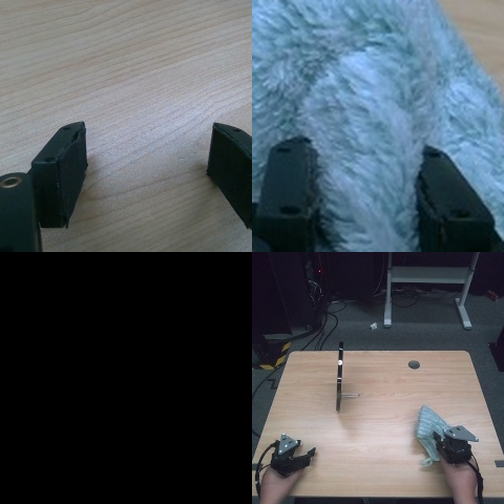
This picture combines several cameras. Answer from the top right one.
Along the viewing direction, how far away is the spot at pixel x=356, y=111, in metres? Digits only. 0.10
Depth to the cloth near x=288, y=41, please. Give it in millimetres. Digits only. 113
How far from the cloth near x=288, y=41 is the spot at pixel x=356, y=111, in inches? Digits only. 1
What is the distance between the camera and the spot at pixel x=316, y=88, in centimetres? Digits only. 11
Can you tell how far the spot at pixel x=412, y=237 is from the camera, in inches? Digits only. 4
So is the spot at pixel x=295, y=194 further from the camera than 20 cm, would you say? no
